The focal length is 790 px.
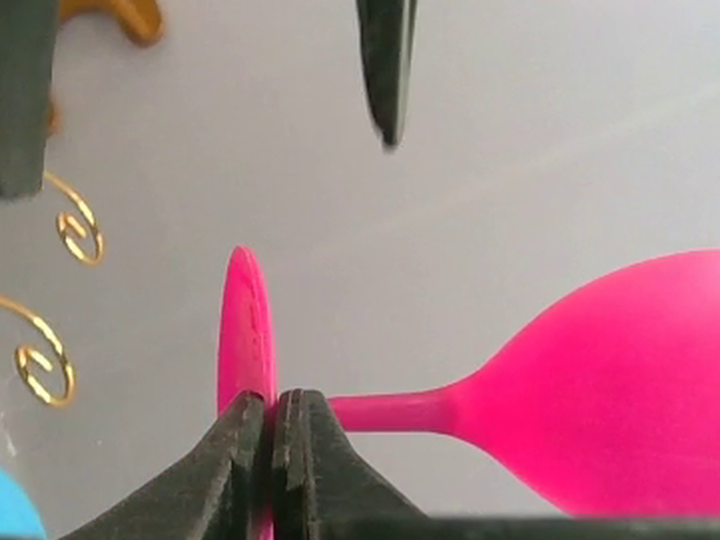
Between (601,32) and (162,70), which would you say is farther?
(162,70)

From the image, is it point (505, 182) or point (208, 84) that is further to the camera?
point (208, 84)

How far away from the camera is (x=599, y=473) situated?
173mm

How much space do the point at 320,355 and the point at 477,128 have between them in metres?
0.25

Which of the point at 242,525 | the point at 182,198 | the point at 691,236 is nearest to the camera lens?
the point at 242,525

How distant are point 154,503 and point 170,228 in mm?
686

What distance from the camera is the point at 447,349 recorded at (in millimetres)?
699

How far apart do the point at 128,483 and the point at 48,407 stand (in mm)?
110

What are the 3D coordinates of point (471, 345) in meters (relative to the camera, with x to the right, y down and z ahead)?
(0.098, 0.067, 0.697)

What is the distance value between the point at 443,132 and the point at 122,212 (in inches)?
12.46

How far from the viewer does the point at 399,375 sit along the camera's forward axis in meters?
0.70

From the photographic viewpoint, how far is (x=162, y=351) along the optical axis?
28.83 inches

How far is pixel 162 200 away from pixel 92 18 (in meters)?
0.21

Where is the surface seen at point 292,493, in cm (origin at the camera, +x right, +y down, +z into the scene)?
(-0.8, 2.6, 9.1)

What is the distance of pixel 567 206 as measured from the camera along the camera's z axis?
70.5cm

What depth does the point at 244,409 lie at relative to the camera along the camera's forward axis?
0.409 ft

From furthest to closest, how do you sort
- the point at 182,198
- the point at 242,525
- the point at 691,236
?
the point at 182,198
the point at 691,236
the point at 242,525

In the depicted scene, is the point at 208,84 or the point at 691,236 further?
the point at 208,84

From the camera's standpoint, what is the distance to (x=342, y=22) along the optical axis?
2.478ft

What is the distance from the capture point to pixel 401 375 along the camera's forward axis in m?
0.70

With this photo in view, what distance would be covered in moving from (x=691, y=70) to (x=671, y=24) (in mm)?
46

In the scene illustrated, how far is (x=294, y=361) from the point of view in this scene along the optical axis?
714 millimetres

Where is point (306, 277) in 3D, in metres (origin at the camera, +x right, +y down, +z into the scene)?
(-0.050, 0.008, 0.725)
